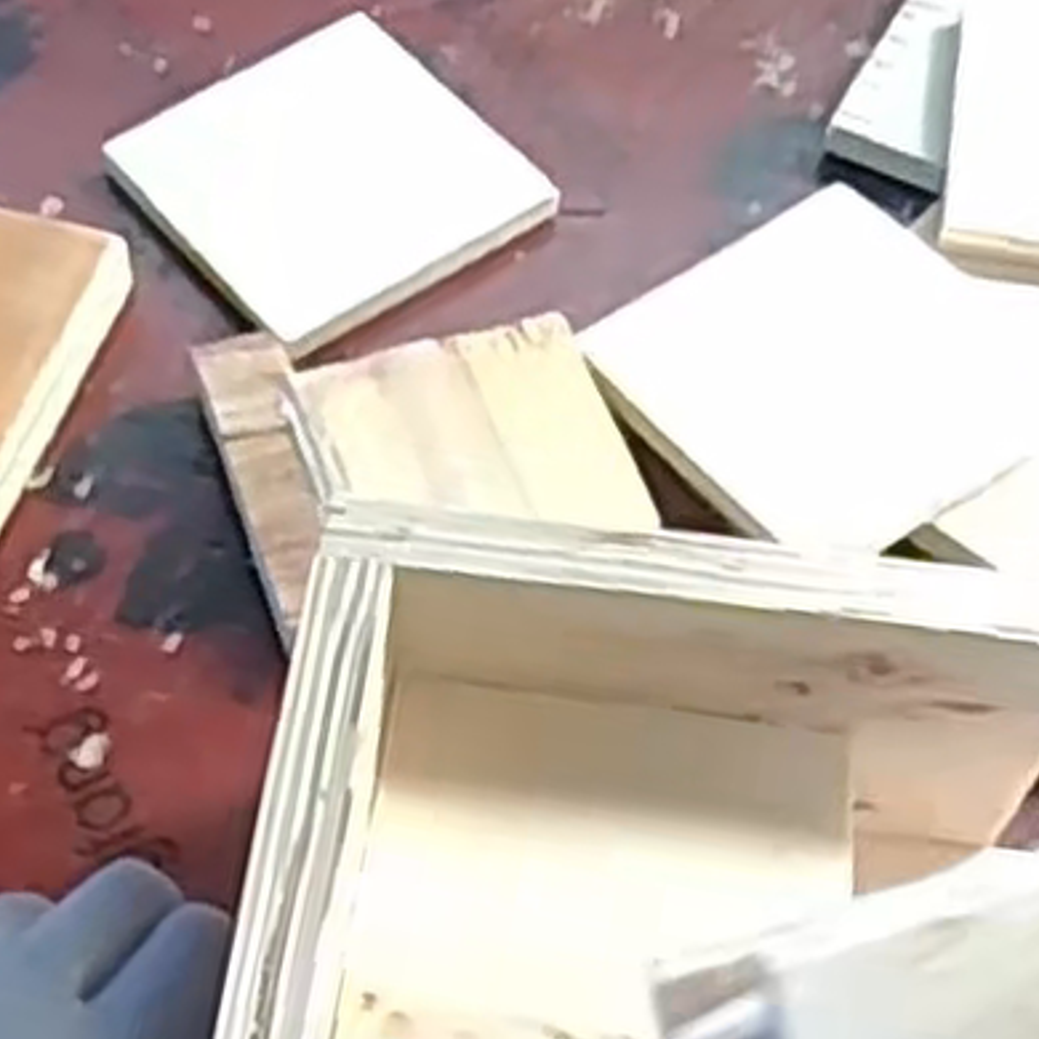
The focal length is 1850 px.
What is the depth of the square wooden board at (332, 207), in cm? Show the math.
Endpoints: (104, 147), (559, 207)
True span ≈ 12.7 cm
Span in the image = √((559 - 104)² + (207 - 147)²) = 459 px
Distance from the camera = focal length · true span / span in the image = 1850 · 12.7 / 459 = 51.2 cm
